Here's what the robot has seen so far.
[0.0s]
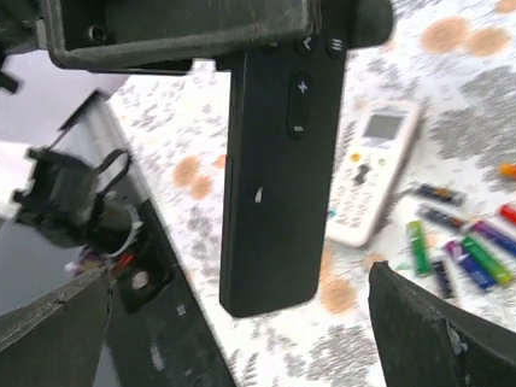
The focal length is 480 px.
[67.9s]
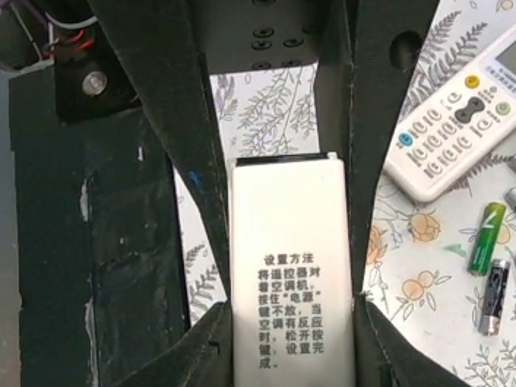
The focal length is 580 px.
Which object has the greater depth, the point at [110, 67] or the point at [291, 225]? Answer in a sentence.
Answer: The point at [110, 67] is further away.
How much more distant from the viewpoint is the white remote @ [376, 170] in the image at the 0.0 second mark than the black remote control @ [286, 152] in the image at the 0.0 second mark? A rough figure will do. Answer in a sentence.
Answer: The white remote @ [376, 170] in the image at the 0.0 second mark sits 24 cm further back.
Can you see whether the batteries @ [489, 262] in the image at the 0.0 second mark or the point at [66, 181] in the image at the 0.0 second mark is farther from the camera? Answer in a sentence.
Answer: The more distant is the point at [66, 181] in the image at the 0.0 second mark.
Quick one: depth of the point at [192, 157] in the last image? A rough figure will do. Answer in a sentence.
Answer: I'd estimate 15 cm.
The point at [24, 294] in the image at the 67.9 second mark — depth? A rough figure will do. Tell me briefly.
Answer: Roughly 41 cm.
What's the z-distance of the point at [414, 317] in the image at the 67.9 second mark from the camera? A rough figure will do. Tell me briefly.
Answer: About 32 cm from the camera.
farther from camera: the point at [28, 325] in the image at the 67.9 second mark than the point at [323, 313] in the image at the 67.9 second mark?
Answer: Yep.
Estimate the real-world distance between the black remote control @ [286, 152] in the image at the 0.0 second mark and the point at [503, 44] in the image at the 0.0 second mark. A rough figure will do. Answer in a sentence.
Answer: I'd say 34 cm.
